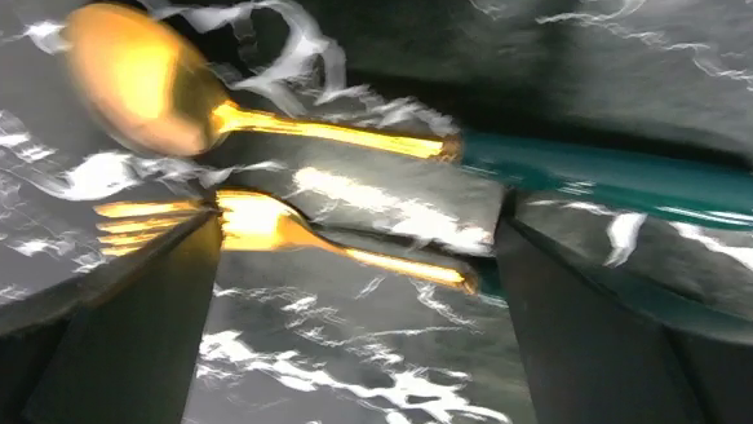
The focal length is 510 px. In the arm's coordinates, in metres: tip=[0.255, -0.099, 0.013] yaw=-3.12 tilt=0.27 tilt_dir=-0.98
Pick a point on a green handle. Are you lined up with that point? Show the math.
Green handle: at (691, 191)
Going straight down, the gripper lands at: (357, 213)
Offset right in the picture ≈ 0.085 m
Offset up in the picture ≈ 0.025 m
Picture right, in the arm's axes = (cos(yaw), sin(yaw)) = (cos(-3.12), sin(-3.12)) = (-1.000, -0.022)
Picture up, in the arm's axes = (-sin(yaw), cos(yaw)) = (0.022, -1.000)
Move = offset right × picture right + offset up × picture up = 0.085 × (-1.000, -0.022) + 0.025 × (0.022, -1.000) = (-0.084, -0.027) m
Goal = tip + move = (0.255, -0.099) + (-0.084, -0.027) = (0.171, -0.126) m
Length of the move = √((-0.084)² + (-0.027)²) = 0.088 m
Lined up (within 0.02 m)? 0.088 ≥ 0.02, so no
